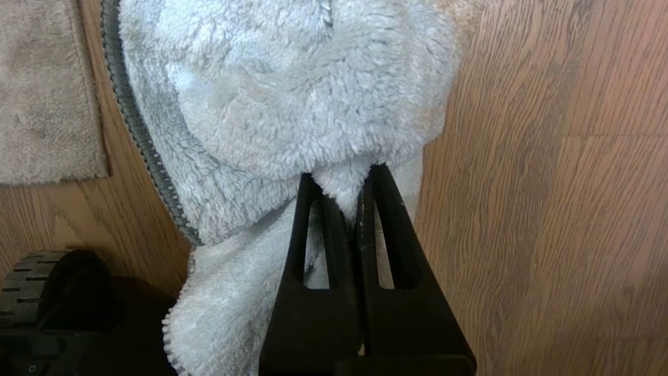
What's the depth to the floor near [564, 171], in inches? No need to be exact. 19
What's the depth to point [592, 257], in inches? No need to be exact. 21
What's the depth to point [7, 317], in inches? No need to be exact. 15
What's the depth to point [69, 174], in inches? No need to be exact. 18
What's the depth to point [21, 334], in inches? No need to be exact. 14
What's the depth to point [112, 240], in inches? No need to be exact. 20
